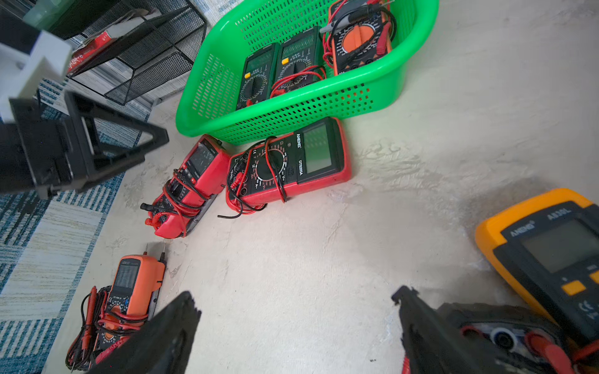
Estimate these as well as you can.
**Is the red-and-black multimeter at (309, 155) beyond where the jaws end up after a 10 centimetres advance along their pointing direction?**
Yes.

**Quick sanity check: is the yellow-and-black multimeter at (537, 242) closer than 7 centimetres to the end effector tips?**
No.

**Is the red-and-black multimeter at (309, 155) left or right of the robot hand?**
right

